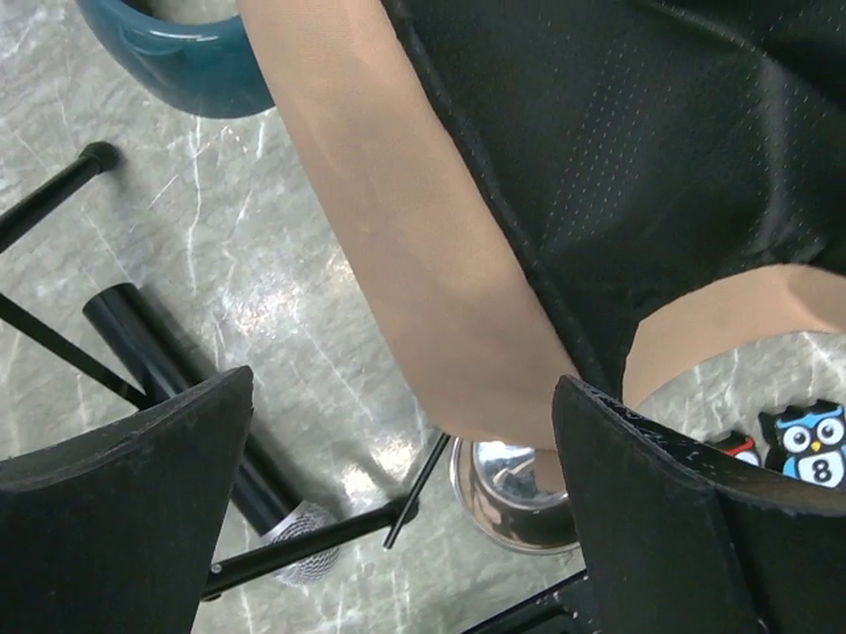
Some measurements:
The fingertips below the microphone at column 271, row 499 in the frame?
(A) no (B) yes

(A) no

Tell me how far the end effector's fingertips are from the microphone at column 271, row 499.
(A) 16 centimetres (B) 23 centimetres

(B) 23 centimetres

